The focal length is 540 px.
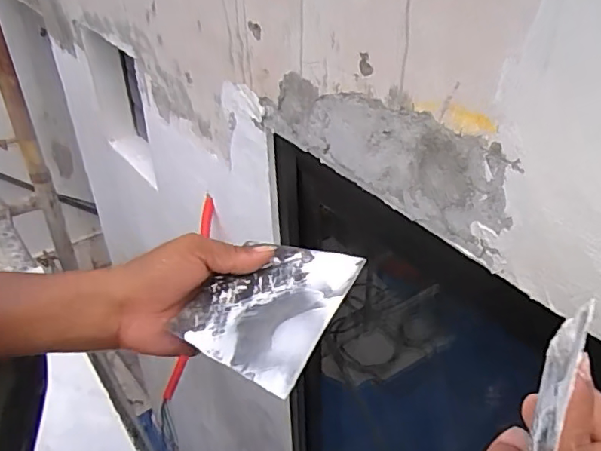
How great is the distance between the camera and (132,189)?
2.377 m

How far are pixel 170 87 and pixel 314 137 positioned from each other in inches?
20.62

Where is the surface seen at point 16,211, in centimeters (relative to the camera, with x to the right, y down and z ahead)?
(-73.7, -3.6, 146.2)

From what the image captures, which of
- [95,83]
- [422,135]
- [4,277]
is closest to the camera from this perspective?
[4,277]

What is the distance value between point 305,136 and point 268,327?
410mm

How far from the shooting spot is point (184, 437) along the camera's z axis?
2.379 metres

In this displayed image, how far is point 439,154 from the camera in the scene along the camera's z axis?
0.530 meters

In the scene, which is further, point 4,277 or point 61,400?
point 61,400

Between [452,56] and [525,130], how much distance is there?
0.318 feet

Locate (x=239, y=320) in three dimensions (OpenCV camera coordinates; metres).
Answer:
(-0.042, 0.065, 0.376)

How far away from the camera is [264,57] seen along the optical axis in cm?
75.9

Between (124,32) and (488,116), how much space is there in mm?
984

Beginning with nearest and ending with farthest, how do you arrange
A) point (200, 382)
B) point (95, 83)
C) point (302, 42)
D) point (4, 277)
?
point (4, 277) < point (302, 42) < point (95, 83) < point (200, 382)

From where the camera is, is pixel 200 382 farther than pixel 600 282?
Yes

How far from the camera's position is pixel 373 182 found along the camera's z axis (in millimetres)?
640

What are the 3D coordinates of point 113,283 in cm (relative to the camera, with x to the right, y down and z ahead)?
(-12.8, 4.0, 38.0)

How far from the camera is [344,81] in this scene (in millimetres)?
617

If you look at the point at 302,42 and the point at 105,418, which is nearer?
the point at 302,42

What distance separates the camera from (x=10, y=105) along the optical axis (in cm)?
129.7

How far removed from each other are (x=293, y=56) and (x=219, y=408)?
182.8cm

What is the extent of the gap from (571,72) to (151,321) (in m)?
0.356

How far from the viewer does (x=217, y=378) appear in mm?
2206

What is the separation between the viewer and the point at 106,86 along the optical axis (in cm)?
166.9
